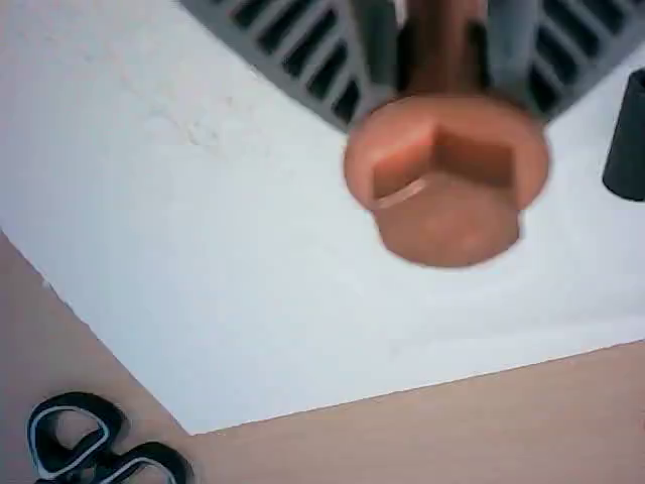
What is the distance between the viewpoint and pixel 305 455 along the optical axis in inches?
9.68

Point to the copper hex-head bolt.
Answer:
(443, 177)
